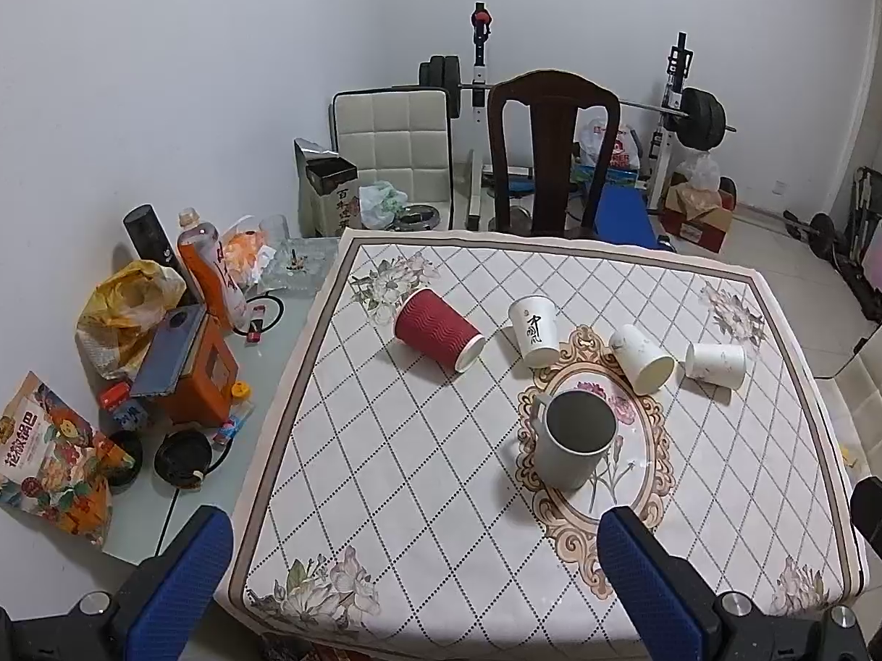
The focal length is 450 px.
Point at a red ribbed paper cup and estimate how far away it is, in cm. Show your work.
Pixel: (426, 323)
Edge pixels: (403, 305), (473, 361)
Size in the image = √((473 − 403)² + (361 − 305)²) = 90 px
Real size ≈ 12.2 cm
Depth = focal length × real size / size in the image = 450 × 12.2 / 90 = 61.0 cm
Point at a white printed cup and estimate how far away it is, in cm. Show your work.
Pixel: (535, 314)
Edge pixels: (530, 296), (538, 367)
Size in the image = √((538 − 530)² + (367 − 296)²) = 71 px
Real size ≈ 10.2 cm
Depth = focal length × real size / size in the image = 450 × 10.2 / 71 = 64.6 cm
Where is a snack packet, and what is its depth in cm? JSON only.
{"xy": [48, 464], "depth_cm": 41.4}
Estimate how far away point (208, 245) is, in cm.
59.5
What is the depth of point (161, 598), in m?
0.073
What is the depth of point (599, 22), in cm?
153.8
